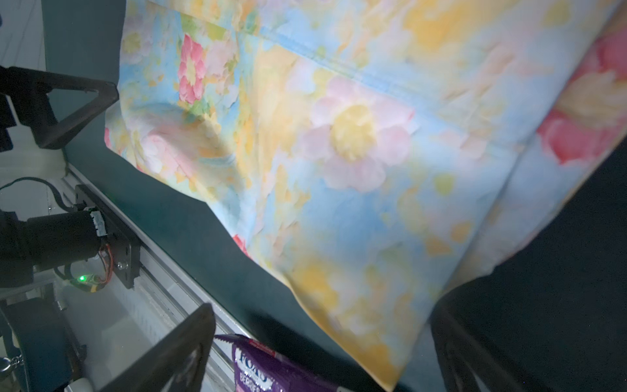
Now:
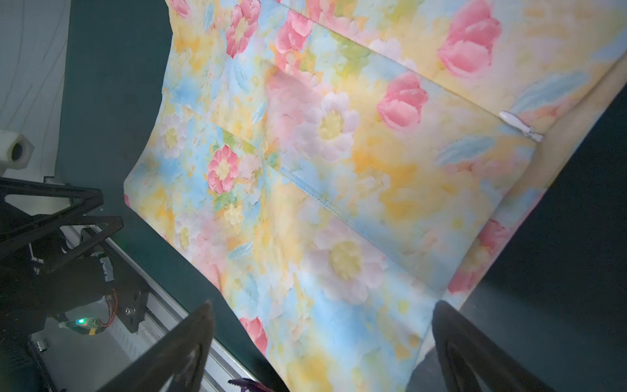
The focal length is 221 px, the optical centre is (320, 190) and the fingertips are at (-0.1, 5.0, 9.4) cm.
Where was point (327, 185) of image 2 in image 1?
[323, 35]
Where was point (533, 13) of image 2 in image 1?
out of view
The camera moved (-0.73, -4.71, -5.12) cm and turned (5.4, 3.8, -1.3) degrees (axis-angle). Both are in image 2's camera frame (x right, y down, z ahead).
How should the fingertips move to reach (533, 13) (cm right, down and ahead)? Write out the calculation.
Same point in image 1: out of view, so can't triangulate
Depth ≈ 10.9 cm
Right of the camera ≈ 10.5 cm
Down from the camera ≈ -8.3 cm
From the fingertips = (right, down, depth) - fingertips = (10.5, -8.3, 10.9) - (-0.1, 5.0, 9.4) = (10.6, -13.3, 1.5) cm
Would closing now pinch that exact spot? no
